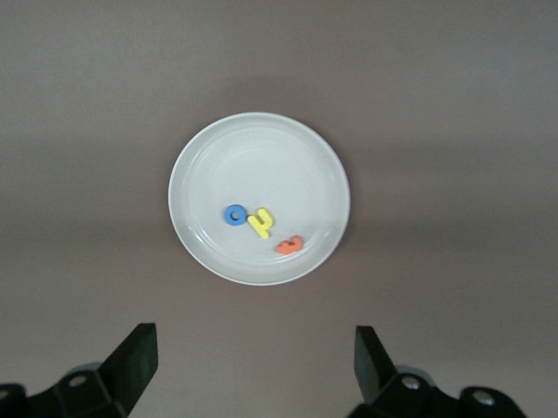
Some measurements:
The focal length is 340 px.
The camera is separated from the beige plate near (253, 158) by 14.7 in.
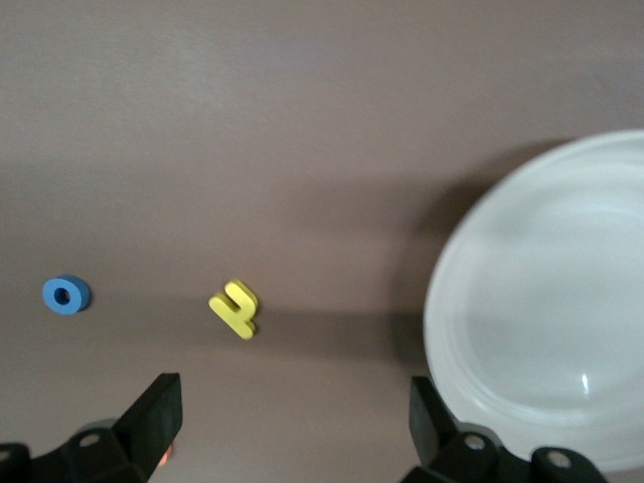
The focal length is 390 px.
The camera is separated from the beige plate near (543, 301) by 9.0 in.
